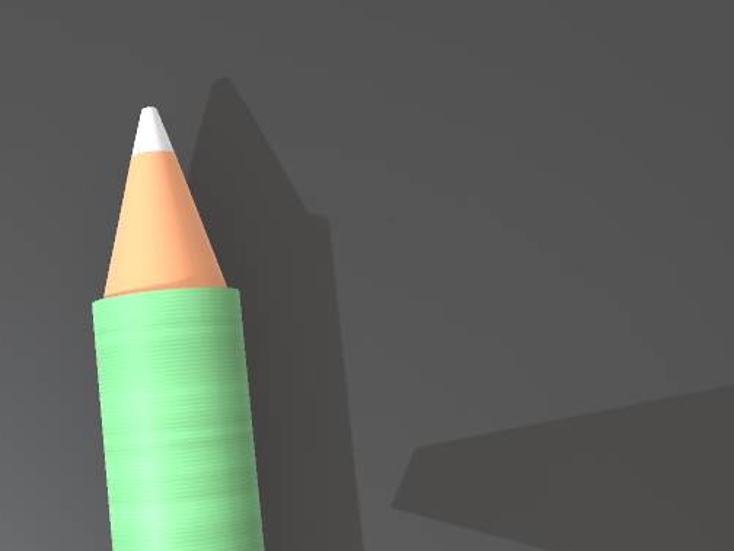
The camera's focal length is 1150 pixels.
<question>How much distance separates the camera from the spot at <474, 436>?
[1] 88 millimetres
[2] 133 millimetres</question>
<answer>2</answer>
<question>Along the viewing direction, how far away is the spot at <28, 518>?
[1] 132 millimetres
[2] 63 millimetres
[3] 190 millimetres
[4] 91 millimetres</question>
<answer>1</answer>
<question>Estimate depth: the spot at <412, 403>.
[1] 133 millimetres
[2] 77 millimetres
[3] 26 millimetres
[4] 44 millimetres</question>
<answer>1</answer>
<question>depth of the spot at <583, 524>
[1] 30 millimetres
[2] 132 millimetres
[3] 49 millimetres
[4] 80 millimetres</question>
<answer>2</answer>
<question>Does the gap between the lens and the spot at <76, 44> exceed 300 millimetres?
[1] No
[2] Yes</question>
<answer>1</answer>
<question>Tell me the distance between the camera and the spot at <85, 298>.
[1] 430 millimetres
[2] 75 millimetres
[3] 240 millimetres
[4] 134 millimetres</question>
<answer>4</answer>
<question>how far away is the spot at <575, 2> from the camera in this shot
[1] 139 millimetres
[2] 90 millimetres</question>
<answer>1</answer>
